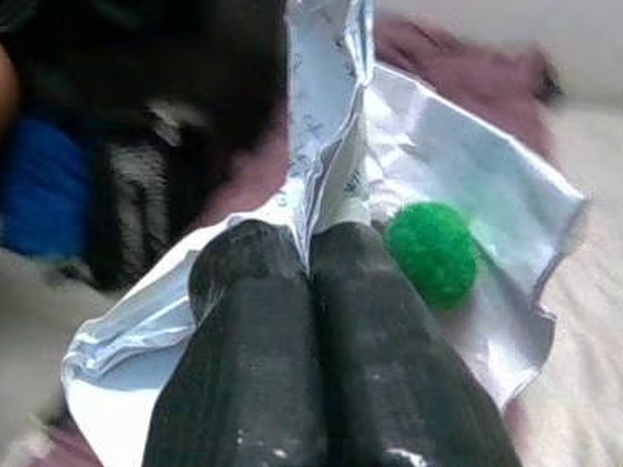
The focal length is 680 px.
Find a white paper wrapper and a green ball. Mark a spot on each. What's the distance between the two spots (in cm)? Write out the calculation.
White paper wrapper: pixel (379, 143), depth ≈ 12.3 cm
Green ball: pixel (427, 235), depth ≈ 11.4 cm
Gap across the image ≈ 1.8 cm
Depth gap = 12.3 − 11.4 = 0.9 cm
Straight-line distance = √(gap across the image² + depth gap²) = √(1.8² + 0.9²) = 2.0 cm
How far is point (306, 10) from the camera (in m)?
0.115
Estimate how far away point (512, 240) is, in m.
0.117
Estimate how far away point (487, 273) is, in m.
0.119
